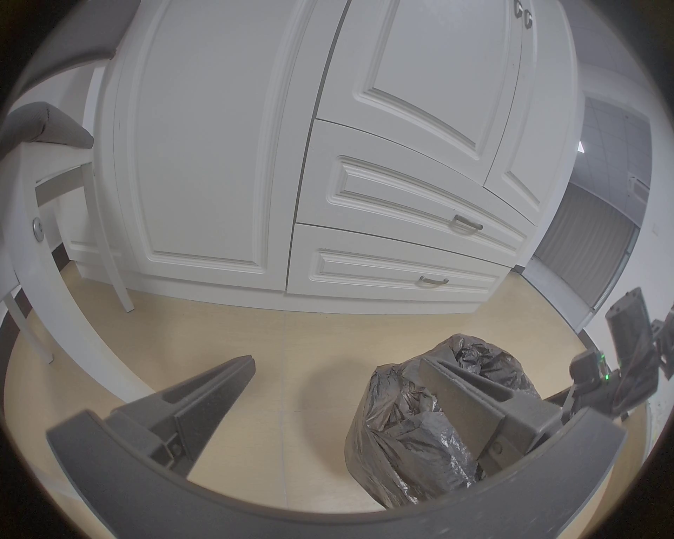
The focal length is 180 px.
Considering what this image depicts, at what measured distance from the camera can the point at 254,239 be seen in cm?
34.1

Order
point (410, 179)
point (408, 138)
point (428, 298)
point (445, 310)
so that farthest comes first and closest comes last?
point (445, 310), point (428, 298), point (410, 179), point (408, 138)

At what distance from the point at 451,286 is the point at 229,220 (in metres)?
0.64

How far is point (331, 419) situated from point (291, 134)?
0.52 meters

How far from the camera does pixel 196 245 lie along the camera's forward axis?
0.32 metres

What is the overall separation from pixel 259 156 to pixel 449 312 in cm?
77.1

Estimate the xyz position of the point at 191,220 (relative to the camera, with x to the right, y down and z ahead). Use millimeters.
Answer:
(-283, -96, 291)

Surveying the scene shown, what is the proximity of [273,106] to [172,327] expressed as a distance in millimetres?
514

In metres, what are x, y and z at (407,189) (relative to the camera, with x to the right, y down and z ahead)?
(0.137, -0.157, 0.323)

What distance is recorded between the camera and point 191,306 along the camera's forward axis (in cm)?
40.2

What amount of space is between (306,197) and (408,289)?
0.37 metres

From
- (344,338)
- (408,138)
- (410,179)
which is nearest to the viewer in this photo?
(408,138)

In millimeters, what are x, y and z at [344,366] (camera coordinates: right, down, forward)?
(20, 228, 401)

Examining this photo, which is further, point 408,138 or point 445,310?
point 445,310

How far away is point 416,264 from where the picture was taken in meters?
0.45

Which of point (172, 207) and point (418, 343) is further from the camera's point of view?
point (418, 343)

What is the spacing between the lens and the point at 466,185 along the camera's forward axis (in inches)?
12.91

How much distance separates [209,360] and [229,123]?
0.45m

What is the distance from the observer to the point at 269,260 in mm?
375

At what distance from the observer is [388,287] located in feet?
1.56

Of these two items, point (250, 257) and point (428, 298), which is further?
point (428, 298)

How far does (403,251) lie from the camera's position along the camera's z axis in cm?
41.4

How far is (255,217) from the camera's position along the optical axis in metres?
0.31
